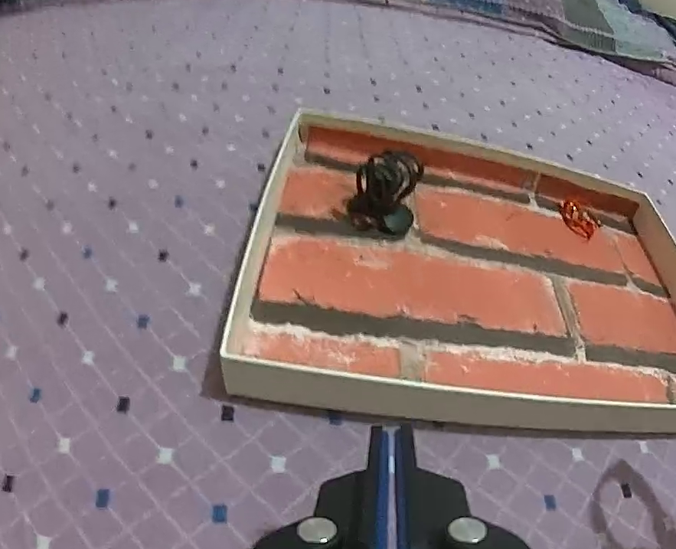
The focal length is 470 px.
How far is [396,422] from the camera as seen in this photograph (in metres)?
0.224

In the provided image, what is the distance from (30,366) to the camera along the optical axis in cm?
21.4

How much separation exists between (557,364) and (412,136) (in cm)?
21.5

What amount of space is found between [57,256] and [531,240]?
345 mm

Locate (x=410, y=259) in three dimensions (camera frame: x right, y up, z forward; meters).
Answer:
(0.048, 0.010, 0.309)

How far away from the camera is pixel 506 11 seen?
2.804ft

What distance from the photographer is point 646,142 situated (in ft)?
1.863

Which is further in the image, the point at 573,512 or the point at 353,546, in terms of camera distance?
the point at 573,512

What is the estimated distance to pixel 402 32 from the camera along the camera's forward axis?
708 millimetres

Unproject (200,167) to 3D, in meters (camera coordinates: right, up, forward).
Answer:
(-0.108, 0.084, 0.352)

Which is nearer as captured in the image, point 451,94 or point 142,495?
point 142,495

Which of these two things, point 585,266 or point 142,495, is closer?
point 142,495

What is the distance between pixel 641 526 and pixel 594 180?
304 mm

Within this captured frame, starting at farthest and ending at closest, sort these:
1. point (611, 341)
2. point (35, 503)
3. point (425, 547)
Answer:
point (611, 341) → point (35, 503) → point (425, 547)

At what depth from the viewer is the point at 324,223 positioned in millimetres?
321

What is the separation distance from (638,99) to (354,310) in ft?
2.717

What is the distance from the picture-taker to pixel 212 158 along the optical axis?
0.362 m

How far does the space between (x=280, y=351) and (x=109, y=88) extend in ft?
1.283

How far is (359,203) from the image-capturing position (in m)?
0.333

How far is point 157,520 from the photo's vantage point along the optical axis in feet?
0.563

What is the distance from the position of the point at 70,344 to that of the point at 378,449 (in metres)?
0.201

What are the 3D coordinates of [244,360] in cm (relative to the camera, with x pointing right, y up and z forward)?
(-4.1, -3.6, 19.9)

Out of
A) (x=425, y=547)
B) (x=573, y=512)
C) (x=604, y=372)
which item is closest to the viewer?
(x=425, y=547)
